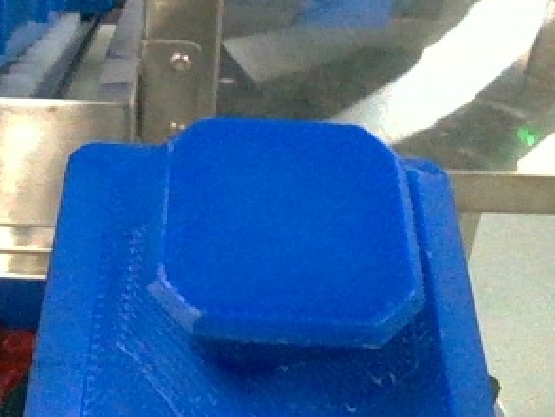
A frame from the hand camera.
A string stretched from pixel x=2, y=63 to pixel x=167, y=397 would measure 19 in.
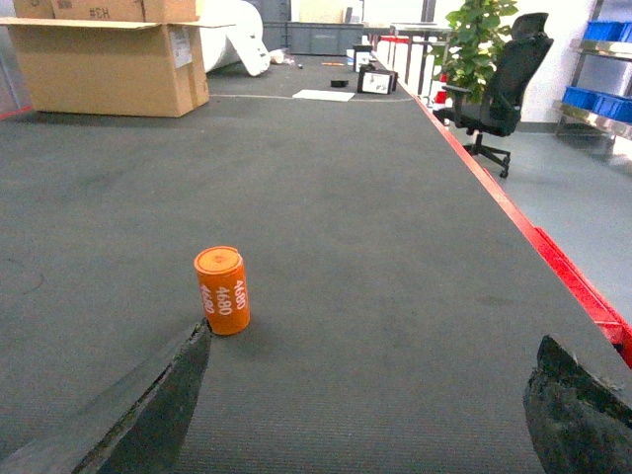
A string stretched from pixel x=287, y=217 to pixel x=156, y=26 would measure 29 in.
